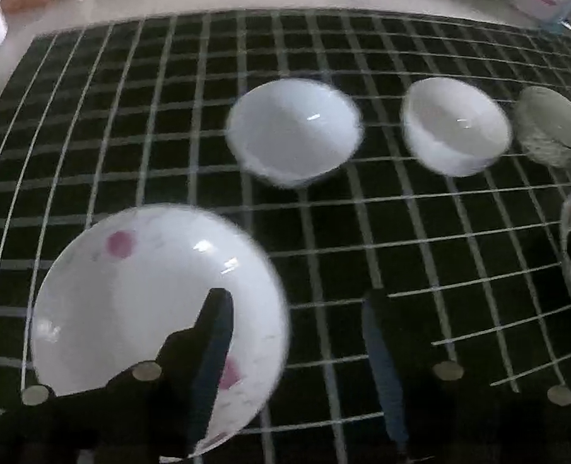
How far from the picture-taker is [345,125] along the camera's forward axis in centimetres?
33.2

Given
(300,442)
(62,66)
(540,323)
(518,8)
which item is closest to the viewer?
(300,442)

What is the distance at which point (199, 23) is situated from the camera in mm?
482

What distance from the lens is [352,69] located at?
441mm

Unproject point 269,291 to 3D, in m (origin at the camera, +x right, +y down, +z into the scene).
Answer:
(-0.011, 0.042, 0.269)

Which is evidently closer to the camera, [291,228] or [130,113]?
[291,228]

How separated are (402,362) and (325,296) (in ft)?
0.727

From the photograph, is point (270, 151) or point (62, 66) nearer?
point (270, 151)

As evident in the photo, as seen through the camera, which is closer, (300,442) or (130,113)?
(300,442)

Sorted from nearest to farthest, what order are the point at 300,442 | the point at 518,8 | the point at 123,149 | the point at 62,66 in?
the point at 300,442
the point at 123,149
the point at 62,66
the point at 518,8

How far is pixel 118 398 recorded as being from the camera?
0.237ft

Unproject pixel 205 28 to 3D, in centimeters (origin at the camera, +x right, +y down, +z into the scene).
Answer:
(-11.4, -28.1, 47.6)

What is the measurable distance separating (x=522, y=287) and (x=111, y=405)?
0.348 m

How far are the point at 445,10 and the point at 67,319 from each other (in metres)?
1.700

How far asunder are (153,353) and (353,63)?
1.299 feet

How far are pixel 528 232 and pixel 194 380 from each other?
36.9 centimetres

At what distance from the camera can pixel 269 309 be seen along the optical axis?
0.873 feet

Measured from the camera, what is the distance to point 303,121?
355 mm

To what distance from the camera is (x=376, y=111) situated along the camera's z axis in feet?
1.328

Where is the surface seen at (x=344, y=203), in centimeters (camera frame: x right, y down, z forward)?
(5.3, -2.5, 34.5)

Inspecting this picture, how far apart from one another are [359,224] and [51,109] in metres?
0.384

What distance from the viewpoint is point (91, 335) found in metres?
0.255

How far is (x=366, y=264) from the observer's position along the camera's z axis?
12.48 inches
